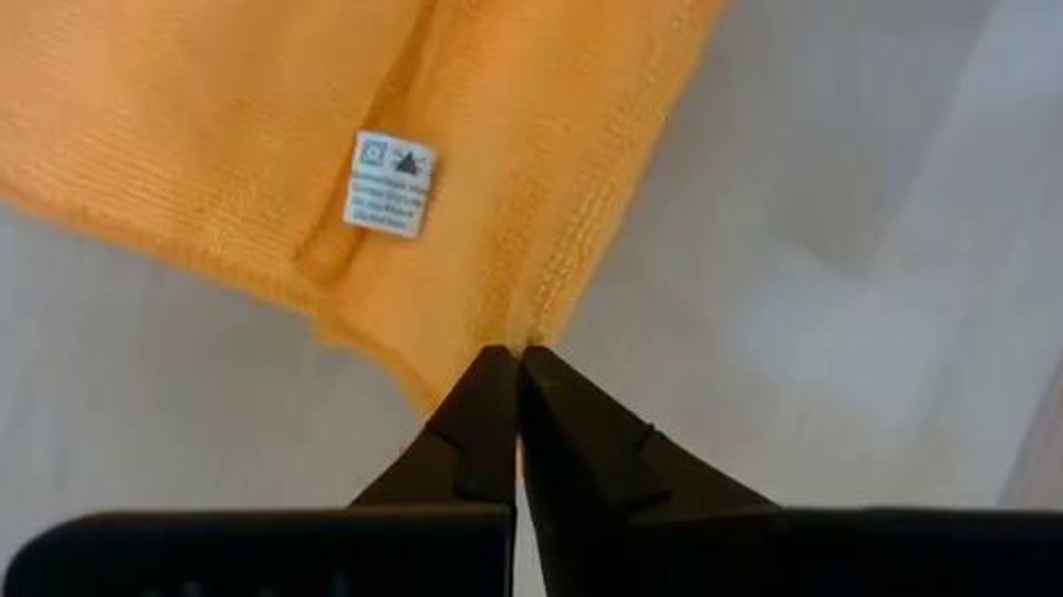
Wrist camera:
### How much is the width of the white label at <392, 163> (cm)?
1.7 centimeters or so.

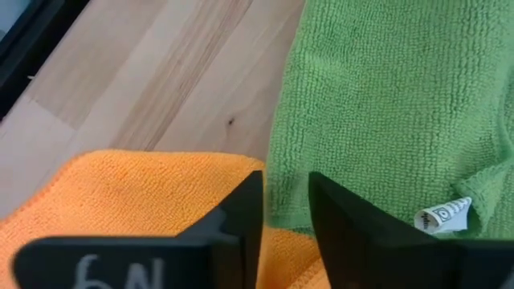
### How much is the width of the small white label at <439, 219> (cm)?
1.2 centimeters or so.

